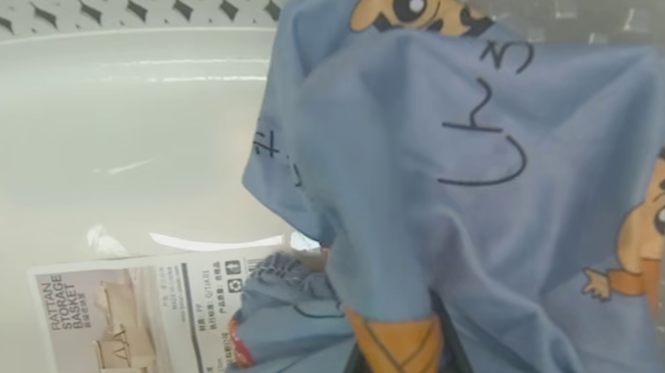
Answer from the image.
How far from the camera would you say the paper label near (140,341) is?
0.161 m.
How far from the camera would you say the spot at (111,148) is?
0.157 m.
How far from the camera would you say the spot at (157,18) is?
0.138 m.
How far from the camera would you say the spot at (115,342) is?
0.161 m.
How far from the camera would you say the spot at (51,241) is?
0.159 m.
How far from the camera would you say the spot at (152,223) is?
0.159 m.
Compute the norm of the vector from the paper label near (140,341) to the spot at (115,342).
0.008 m.
If I'm looking through this camera, how far away is the spot at (105,81)?
0.153 m.
